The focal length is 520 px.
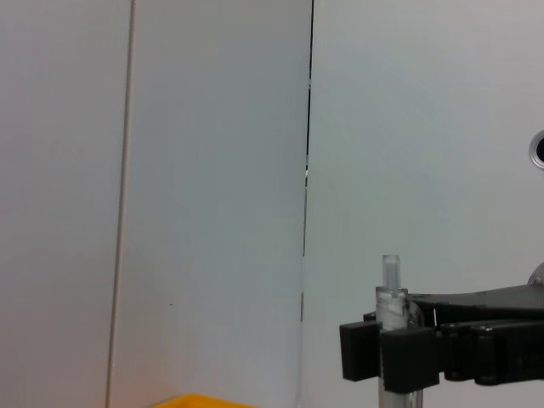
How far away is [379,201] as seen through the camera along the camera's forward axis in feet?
2.52

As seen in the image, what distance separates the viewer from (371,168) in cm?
77.7

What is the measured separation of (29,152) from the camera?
373 millimetres

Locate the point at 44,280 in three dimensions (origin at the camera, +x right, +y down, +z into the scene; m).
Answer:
(-0.163, 0.054, 0.383)

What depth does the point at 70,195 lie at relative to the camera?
0.40m

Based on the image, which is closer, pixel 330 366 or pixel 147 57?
pixel 147 57

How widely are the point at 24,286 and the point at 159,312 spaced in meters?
0.15

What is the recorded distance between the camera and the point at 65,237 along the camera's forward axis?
0.40 m

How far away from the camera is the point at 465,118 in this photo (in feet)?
2.40

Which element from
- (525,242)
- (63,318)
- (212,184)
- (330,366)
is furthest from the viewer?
(330,366)

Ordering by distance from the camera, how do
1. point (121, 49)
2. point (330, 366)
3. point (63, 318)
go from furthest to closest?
1. point (330, 366)
2. point (121, 49)
3. point (63, 318)

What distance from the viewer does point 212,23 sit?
57.4 centimetres

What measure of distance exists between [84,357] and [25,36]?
9.71 inches

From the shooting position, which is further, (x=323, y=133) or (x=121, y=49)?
(x=323, y=133)

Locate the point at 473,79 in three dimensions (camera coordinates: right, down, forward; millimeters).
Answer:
(289, -178, 732)

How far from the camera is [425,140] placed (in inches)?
29.48

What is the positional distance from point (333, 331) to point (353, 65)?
1.333 feet

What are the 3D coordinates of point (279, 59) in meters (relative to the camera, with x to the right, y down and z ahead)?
(0.018, -0.205, 0.722)

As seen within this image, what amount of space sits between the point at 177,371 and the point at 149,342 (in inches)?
2.22

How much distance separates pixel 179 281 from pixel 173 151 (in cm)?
13.1

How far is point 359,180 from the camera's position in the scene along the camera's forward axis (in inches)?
30.79

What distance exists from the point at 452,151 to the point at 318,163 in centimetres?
19.6

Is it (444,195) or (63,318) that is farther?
(444,195)
